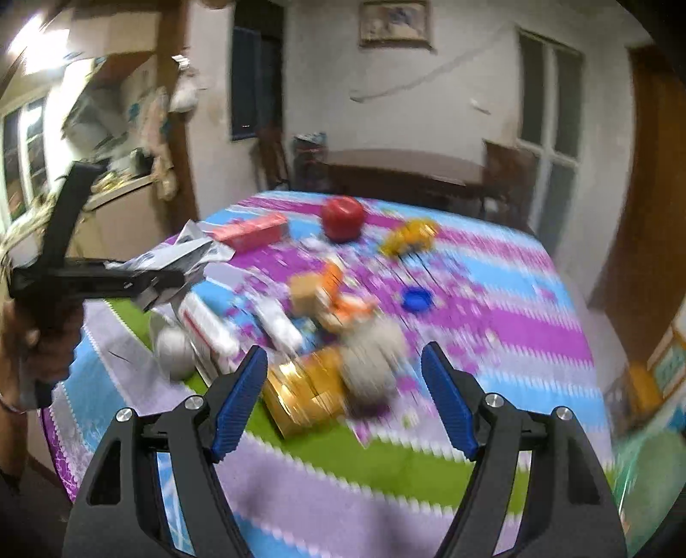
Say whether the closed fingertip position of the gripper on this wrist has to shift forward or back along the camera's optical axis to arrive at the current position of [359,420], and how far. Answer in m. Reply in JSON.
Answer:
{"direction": "forward", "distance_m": 0.059}

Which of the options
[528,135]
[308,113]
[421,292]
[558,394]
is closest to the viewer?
[558,394]

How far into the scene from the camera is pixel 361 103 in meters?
1.829

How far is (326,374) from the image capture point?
19.5 cm

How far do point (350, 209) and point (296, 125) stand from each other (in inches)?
83.98

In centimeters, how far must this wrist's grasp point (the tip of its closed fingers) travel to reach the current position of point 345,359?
6.1

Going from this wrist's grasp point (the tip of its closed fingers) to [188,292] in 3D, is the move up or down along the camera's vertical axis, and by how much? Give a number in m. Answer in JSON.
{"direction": "up", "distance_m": 0.029}

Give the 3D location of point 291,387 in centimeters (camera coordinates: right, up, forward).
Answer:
(-4.1, -7.6, 18.1)

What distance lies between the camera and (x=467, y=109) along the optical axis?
5.046 ft

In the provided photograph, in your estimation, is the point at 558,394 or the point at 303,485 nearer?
the point at 303,485

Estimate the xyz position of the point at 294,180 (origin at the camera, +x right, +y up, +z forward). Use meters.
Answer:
(-0.440, 0.884, 2.074)

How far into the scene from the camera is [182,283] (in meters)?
0.229

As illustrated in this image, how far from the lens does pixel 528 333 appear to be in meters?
0.262

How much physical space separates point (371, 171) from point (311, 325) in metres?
0.960

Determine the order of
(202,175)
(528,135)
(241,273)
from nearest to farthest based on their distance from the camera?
(241,273) → (202,175) → (528,135)

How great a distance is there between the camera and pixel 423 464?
0.154m

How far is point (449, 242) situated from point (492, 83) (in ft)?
6.362

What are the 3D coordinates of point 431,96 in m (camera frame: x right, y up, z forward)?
(0.664, 1.465, 1.592)

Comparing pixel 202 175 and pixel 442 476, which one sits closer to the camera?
pixel 442 476

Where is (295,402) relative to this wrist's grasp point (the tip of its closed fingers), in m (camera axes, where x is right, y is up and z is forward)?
(-0.038, -0.048, 0.045)

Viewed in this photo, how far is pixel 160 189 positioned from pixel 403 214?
4.281 ft

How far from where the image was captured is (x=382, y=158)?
52.55 inches

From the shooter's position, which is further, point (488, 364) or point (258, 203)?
point (258, 203)

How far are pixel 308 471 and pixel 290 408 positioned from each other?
0.050 metres

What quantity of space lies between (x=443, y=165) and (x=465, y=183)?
0.414 meters

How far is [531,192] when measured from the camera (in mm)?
1700

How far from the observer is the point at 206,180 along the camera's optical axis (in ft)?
4.285
